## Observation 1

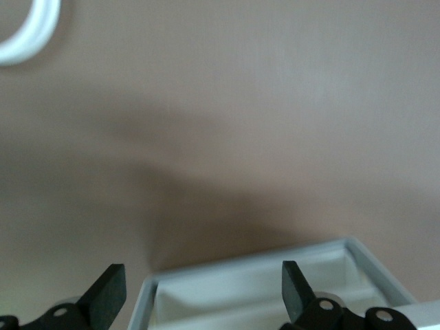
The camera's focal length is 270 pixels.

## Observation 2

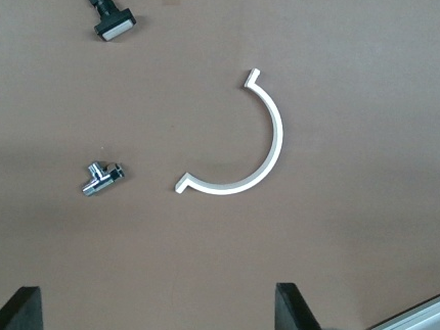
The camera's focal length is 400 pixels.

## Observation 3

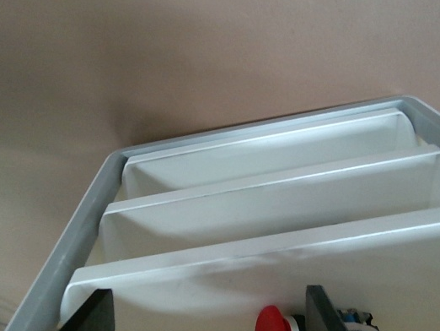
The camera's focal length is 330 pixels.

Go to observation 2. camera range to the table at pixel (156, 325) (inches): 23.1
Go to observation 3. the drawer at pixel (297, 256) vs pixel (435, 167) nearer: drawer at pixel (297, 256)
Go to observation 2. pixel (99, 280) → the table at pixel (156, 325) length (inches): 4.3
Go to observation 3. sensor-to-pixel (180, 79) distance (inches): 11.3
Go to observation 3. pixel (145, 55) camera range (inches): 10.9
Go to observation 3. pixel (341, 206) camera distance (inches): 9.5
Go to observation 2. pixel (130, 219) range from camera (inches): 21.7
